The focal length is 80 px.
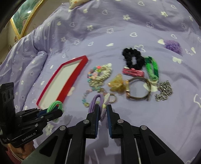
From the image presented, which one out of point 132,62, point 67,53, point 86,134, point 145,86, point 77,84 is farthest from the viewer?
point 67,53

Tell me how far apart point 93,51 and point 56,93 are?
0.260 meters

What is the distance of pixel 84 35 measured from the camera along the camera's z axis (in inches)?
17.08

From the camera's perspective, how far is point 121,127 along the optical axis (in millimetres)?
72

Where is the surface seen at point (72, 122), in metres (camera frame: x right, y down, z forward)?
(-0.072, 0.088, 0.165)

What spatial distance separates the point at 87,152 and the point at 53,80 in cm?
40.2

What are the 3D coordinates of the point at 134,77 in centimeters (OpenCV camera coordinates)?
(8.2, -2.5, 18.6)

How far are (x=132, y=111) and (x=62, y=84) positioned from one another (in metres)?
0.298

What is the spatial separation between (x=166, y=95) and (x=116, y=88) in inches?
4.56

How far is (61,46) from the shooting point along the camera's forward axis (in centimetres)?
50.7

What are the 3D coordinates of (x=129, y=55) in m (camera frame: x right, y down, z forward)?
(0.080, -0.092, 0.210)

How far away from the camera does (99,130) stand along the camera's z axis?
13.1 centimetres

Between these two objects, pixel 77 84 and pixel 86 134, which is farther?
pixel 77 84

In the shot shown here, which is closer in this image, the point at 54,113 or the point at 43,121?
the point at 43,121

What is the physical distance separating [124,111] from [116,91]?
54 millimetres

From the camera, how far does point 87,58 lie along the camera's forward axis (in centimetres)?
33.1

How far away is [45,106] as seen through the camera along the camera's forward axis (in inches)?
10.86

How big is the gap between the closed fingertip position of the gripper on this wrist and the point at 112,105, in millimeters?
40

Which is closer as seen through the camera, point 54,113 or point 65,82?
point 54,113

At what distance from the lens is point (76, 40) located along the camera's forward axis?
1.517 feet

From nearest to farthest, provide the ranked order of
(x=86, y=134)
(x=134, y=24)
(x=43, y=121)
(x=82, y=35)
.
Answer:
(x=86, y=134) < (x=43, y=121) < (x=134, y=24) < (x=82, y=35)

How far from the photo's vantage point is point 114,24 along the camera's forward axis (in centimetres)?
35.3

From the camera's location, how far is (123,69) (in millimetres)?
202

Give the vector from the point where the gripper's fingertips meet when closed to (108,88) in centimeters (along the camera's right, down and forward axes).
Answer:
(1.4, -3.2, 6.7)

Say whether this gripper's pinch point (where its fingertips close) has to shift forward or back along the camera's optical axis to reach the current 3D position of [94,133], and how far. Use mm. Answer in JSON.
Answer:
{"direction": "back", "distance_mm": 63}

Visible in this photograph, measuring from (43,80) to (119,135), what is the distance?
606 millimetres

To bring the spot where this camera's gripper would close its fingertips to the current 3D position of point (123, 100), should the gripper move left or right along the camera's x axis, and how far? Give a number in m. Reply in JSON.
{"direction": "right", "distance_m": 0.046}
